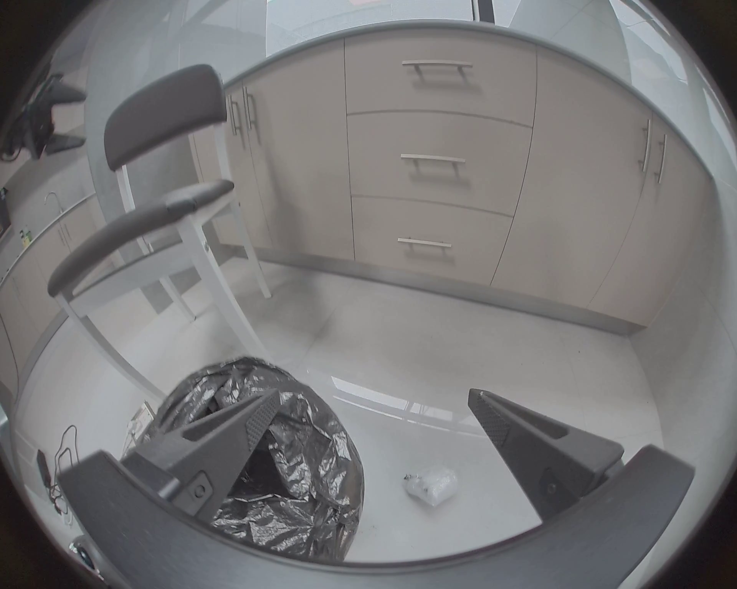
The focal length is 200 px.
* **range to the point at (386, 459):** 326 millimeters
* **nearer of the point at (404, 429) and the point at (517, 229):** The point at (404, 429)
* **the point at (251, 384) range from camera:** 188 millimeters
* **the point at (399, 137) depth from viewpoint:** 402 millimeters
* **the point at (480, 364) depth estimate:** 482 millimeters
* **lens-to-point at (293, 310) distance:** 667 millimeters
